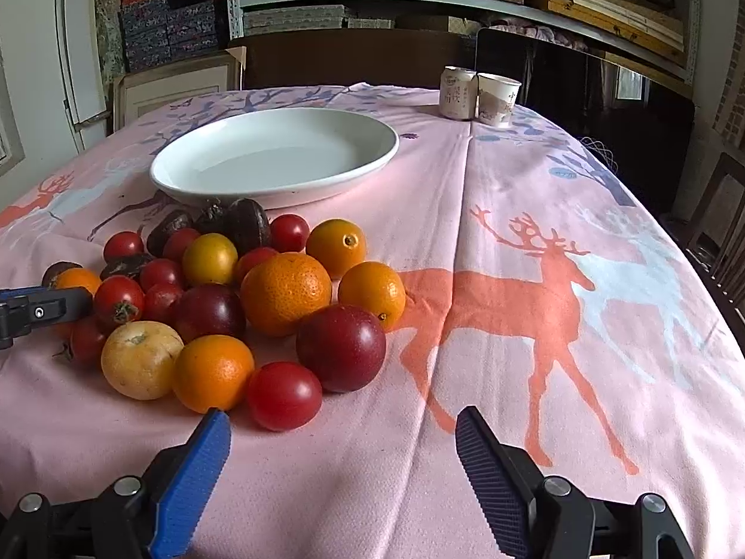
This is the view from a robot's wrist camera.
If the red tomato located at column 283, row 394 got shoved toward the paper cup located at column 498, row 97, would it move to the right from the camera's view? Yes.
If the paper cup located at column 498, row 97 is pushed straight away from the red tomato located at column 283, row 394, which way does the paper cup located at column 498, row 97 slide in the image, left or right? Right.
Treated as a south-up map, would the red tomato located at column 283, row 394 lie to the north of the paper cup located at column 498, row 97? Yes.
When painting this scene from back to front, would the can located at column 456, row 91 be painted before the red tomato located at column 283, row 394? Yes.
